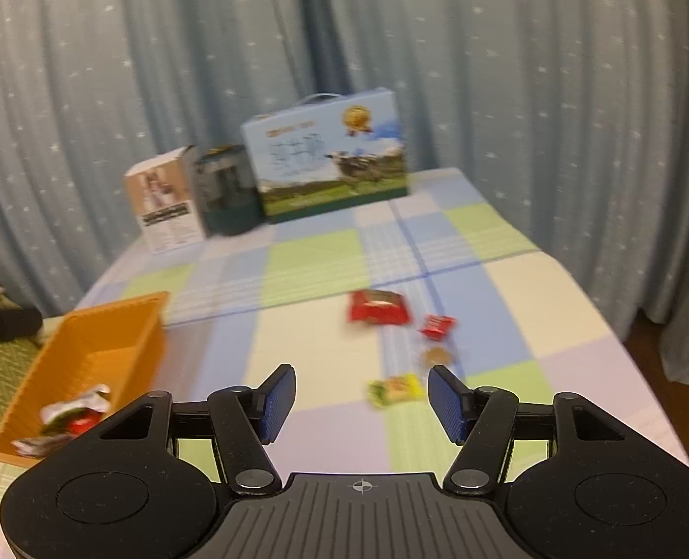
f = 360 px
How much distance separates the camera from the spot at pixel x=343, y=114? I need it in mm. about 605 millimetres
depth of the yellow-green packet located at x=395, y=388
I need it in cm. about 31.7 centimetres
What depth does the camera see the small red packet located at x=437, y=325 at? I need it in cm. about 36.8 centimetres
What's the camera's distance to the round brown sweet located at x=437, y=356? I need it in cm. about 34.1 centimetres
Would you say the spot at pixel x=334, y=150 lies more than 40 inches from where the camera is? no
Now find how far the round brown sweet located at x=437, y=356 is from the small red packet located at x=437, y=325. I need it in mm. about 39 millimetres
